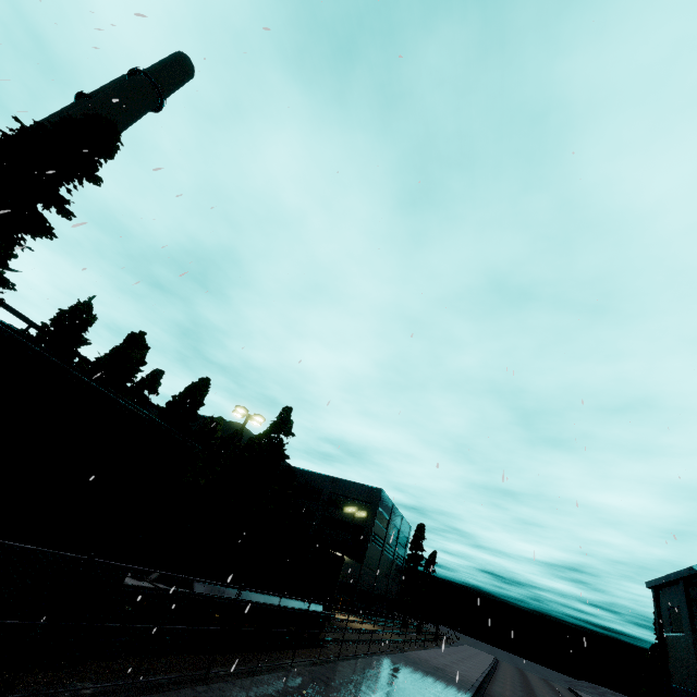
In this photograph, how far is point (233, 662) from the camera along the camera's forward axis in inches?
446

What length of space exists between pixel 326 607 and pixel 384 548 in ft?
133

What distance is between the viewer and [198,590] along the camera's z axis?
34.8 ft

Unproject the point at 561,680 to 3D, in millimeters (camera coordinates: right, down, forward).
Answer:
(42957, 66907, 70312)

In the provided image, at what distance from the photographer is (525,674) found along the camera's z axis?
2141 inches

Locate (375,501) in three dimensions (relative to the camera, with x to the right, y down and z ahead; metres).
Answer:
(3.86, 22.15, 50.44)

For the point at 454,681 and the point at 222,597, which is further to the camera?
the point at 454,681

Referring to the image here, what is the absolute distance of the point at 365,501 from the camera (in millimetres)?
51062

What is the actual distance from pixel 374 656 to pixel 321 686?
511 inches

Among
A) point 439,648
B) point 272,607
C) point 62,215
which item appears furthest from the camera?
point 439,648

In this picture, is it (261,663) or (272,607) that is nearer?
(261,663)

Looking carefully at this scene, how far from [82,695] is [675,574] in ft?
194

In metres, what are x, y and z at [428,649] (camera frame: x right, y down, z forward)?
(8.59, 32.32, 37.41)

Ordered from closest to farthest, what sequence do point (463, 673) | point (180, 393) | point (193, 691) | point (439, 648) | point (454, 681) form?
point (193, 691) → point (454, 681) → point (463, 673) → point (180, 393) → point (439, 648)

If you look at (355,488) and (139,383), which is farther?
(355,488)

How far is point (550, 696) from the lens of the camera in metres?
38.2

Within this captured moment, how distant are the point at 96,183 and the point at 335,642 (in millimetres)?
27841

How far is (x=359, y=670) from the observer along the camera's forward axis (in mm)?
16203

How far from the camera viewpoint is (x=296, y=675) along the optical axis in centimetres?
1209

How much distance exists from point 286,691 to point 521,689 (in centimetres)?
3806

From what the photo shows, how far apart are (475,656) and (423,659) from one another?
3119 centimetres

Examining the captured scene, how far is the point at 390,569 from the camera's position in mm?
58531

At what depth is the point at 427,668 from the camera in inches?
941
